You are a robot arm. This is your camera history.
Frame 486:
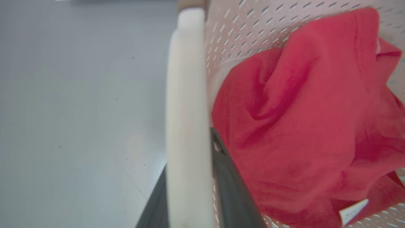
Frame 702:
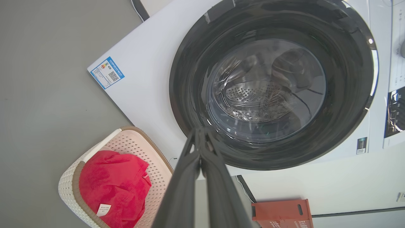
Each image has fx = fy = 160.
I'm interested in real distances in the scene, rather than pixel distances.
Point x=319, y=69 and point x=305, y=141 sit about twenty-two centimetres from each other.
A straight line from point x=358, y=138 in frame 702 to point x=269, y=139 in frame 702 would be twenty-five centimetres long.
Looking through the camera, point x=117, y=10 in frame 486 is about twenty-three centimetres away.
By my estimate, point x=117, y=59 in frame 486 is twenty-four centimetres from the camera.
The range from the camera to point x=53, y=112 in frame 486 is twenty-three centimetres.
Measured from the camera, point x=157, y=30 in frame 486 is twenty-four centimetres away.
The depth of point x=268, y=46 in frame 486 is sixteen centimetres.
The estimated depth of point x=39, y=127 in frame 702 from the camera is thirty-eight centimetres.
